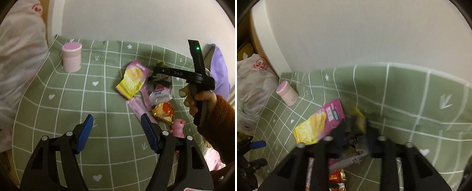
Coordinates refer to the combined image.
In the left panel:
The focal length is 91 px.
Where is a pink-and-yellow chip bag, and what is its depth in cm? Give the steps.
Position in the image: (132, 79)
Opposite edges: (123, 75), (142, 86)
Span in the image = sqrt((142 - 123)^2 + (86 - 75)^2) = 22 px
True span: about 5.7 cm
Depth = focal length * true span / span in the image = 91 * 5.7 / 22 = 23.6 cm
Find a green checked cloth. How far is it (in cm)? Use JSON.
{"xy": [58, 103], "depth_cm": 15.7}
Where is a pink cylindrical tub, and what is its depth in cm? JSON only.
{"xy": [71, 57], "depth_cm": 18.0}
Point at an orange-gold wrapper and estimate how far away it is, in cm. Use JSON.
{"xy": [163, 112], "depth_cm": 19.4}
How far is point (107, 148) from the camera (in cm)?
13.6
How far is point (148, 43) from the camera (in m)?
0.254
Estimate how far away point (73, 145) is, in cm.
6.2
